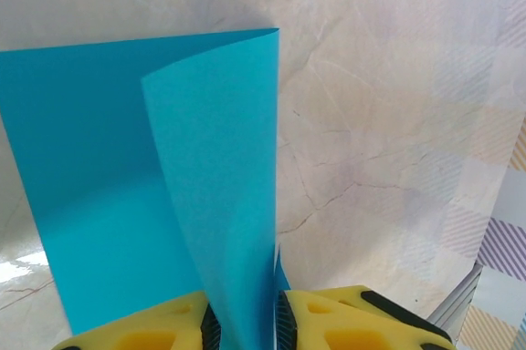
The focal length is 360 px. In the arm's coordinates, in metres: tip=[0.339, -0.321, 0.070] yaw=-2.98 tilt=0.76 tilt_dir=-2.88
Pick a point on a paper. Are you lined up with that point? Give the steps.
Paper: pixel (154, 207)
Where the gripper would land if lowered vertically: (153, 235)
Error right in the image ≈ 0.002 m
Error up in the image ≈ 0.011 m
Image right, in the arm's axes = (cos(yaw), sin(yaw)) = (cos(-2.98), sin(-2.98)) = (-0.987, -0.161)
Image up, in the arm's axes = (-sin(yaw), cos(yaw)) = (0.161, -0.987)
Move = error right × image right + error up × image up = 0.002 × (-0.987, -0.161) + 0.011 × (0.161, -0.987) = (0.000, -0.011) m
Target = tip + move = (0.339, -0.321) + (0.000, -0.011) = (0.339, -0.332) m
Length of the move = √(0.000² + (-0.011)²) = 0.011 m
Lined up (within 0.02 m)? 0.011 < 0.02, so yes
